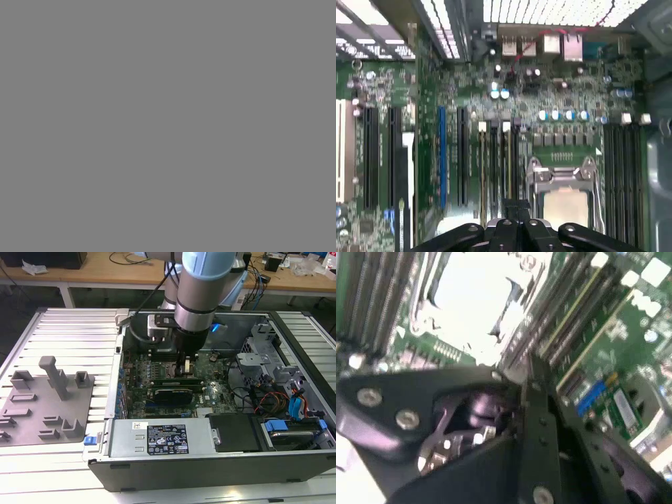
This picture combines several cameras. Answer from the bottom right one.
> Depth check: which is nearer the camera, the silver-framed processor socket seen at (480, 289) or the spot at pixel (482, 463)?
The spot at pixel (482, 463).
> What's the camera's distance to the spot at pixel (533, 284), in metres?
About 0.171 metres.
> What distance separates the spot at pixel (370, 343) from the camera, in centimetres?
About 21.0 centimetres.
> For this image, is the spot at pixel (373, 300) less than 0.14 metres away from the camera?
No.
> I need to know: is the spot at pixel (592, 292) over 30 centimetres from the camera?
No.
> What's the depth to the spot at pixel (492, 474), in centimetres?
About 7.1 centimetres.
